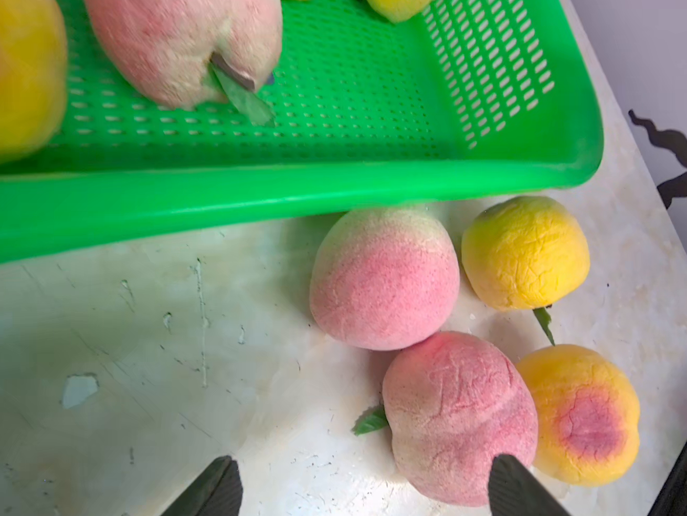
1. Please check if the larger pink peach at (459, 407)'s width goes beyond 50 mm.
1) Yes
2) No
1) Yes
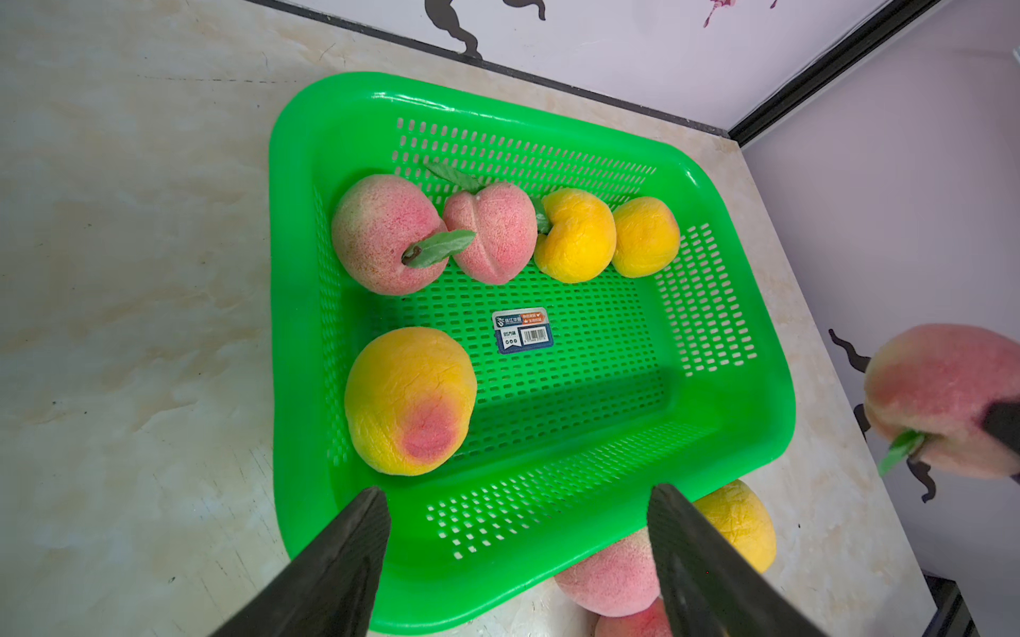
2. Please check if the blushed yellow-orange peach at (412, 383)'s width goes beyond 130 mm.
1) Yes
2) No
2) No
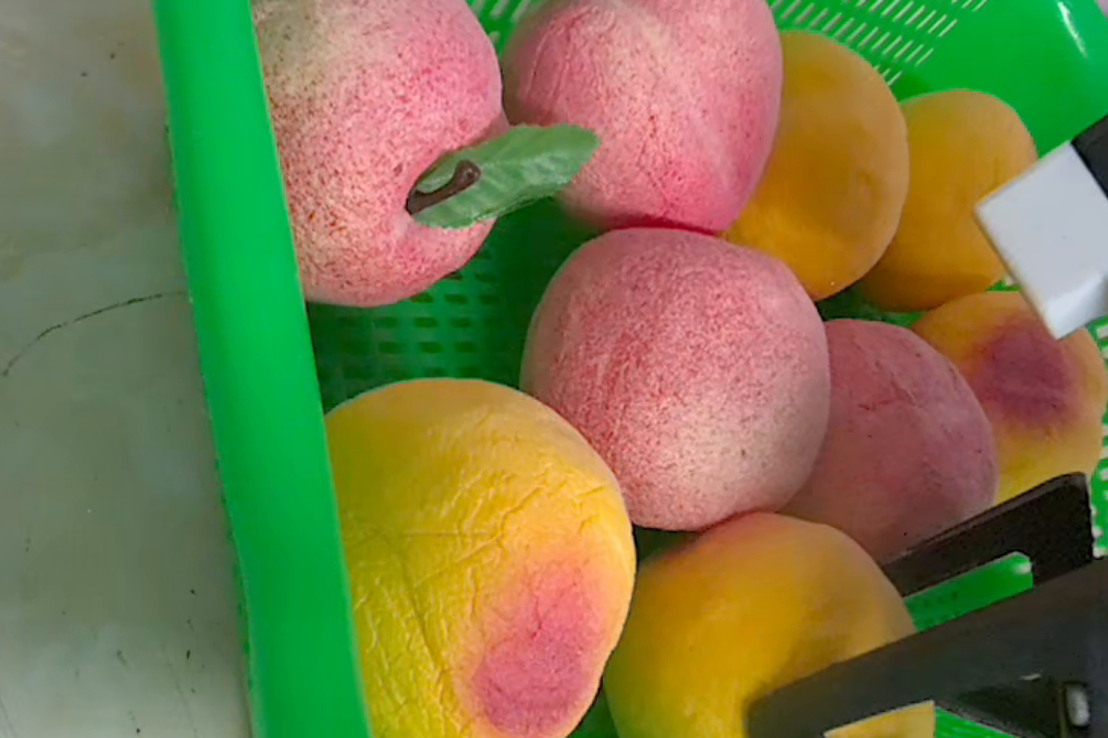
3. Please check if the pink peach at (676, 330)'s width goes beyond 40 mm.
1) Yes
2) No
1) Yes
